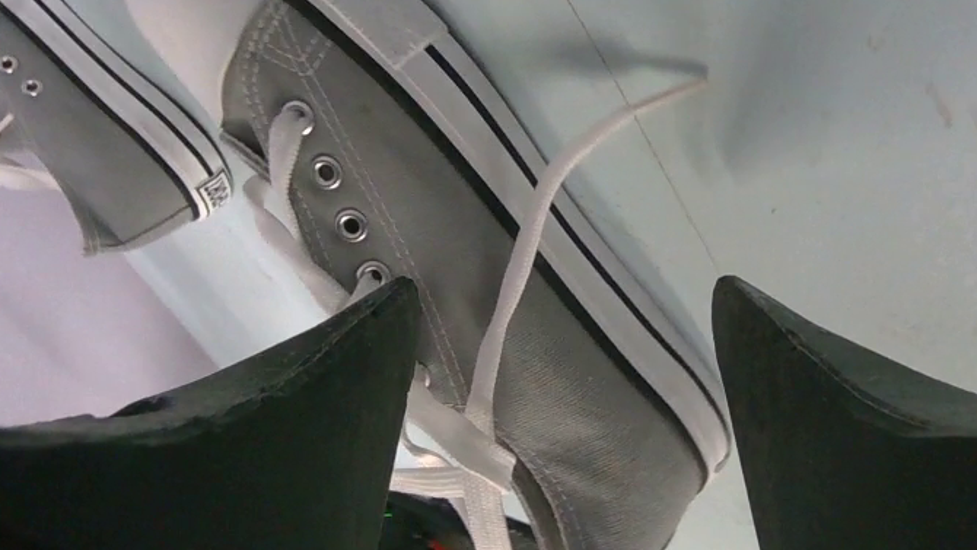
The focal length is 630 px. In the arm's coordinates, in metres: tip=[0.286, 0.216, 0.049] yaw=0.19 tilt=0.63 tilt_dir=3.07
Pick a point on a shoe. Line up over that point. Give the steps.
Shoe: at (60, 123)
Where the gripper would land: (653, 194)
Error right in the image ~ -0.292 m
Error up in the image ~ -0.051 m (as if seen from straight overhead; perspective puts the point's pixel above the landing spot)
Image right, in the arm's axes = (cos(yaw), sin(yaw)) = (cos(0.19), sin(0.19)) = (0.982, 0.189)
Image up, in the arm's axes = (-sin(yaw), cos(yaw)) = (-0.189, 0.982)
Move = error right * image right + error up * image up = -0.292 * (0.982, 0.189) + (-0.051) * (-0.189, 0.982) = (-0.277, -0.105) m
Target = tip + move = (0.286, 0.216) + (-0.277, -0.105) = (0.009, 0.111) m
Length of the move = sqrt((-0.277)**2 + (-0.105)**2) = 0.296 m
Lined up to begin with (within 0.02 m)? 0.296 >= 0.02, so no
